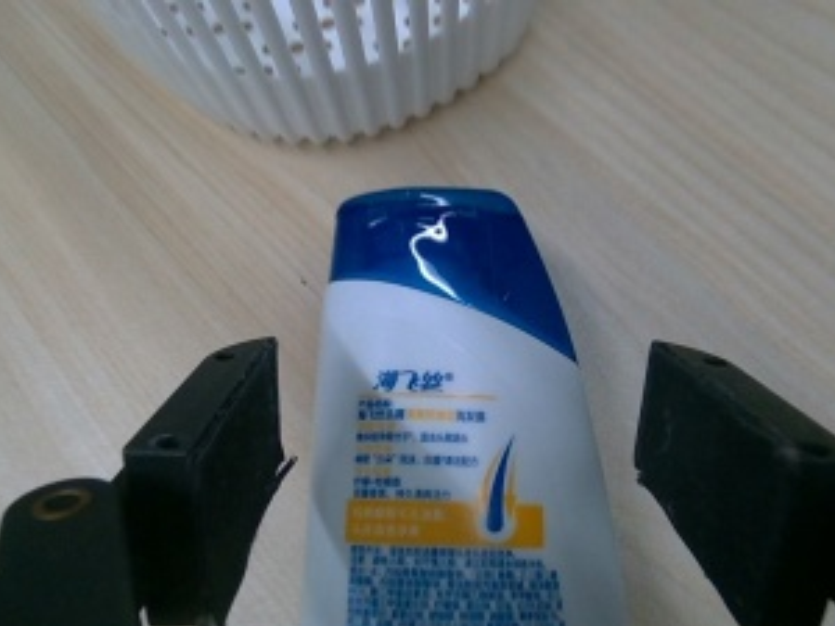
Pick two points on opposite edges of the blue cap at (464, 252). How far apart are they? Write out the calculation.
Real size ≈ 4.8 cm
Edges: (339, 211), (550, 281)
Size in pixels = √((550 − 339)² + (281 − 211)²) = 222 px
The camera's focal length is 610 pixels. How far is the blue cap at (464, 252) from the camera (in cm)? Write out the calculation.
Distance = focal length × real size / size in pixels = 610 × 4.8 / 222 = 13.2 cm
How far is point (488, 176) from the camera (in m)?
0.165
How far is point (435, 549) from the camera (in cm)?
10.3
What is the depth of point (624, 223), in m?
0.157
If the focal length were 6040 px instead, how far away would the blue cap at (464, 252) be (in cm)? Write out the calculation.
Distance = focal length × real size / size in pixels = 6040 × 4.8 / 222 = 130.6 cm
